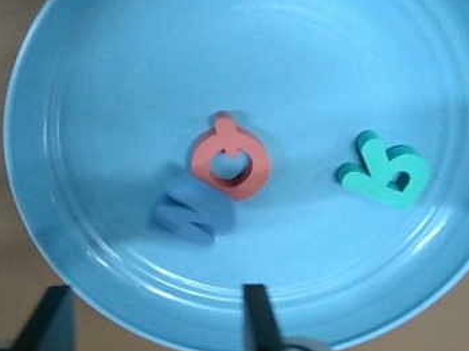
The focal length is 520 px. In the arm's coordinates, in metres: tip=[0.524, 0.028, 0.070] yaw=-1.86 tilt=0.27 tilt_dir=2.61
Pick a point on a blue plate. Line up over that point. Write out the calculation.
Blue plate: pixel (303, 14)
Spot straight below the gripper: (174, 199)
Gap right in the picture: about 0.050 m
Gap up in the picture: about 0.080 m
Picture right, in the arm's axes = (cos(yaw), sin(yaw)) = (cos(-1.86), sin(-1.86)) = (-0.285, -0.958)
Picture up, in the arm's axes = (-sin(yaw), cos(yaw)) = (0.958, -0.285)
Move = gap right * picture right + gap up * picture up = 0.050 * (-0.285, -0.958) + 0.080 * (0.958, -0.285) = (0.062, -0.071) m
Target = tip + move = (0.524, 0.028) + (0.062, -0.071) = (0.586, -0.043) m
Length of the move = sqrt(0.062^2 + (-0.071)^2) = 0.094 m
Lined up before the move (within 0.02 m)? 0.094 >= 0.02, so no
